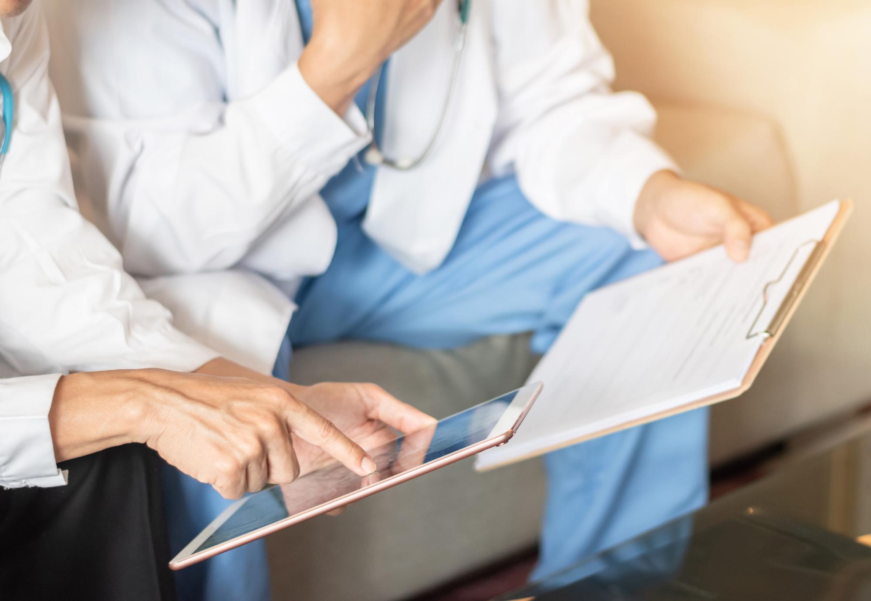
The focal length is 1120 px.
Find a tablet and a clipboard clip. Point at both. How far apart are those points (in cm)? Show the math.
Tablet: pixel (357, 487), depth ≈ 58.1 cm
Clipboard clip: pixel (790, 293), depth ≈ 74.4 cm
Offset in the image plane ≈ 29.3 cm
Depth offset = 74.4 - 58.1 = 16.3 cm
Straight-line distance = √(offset in the image plane² + depth offset²) = √(29.3² + 16.3²) = 33.5 cm
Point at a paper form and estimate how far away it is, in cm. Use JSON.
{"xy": [661, 338], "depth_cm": 79.3}
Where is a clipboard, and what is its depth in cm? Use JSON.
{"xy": [752, 331], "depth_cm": 72.5}
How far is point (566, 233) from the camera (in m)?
0.990
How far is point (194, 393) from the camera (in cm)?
62.8
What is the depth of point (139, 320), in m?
0.710
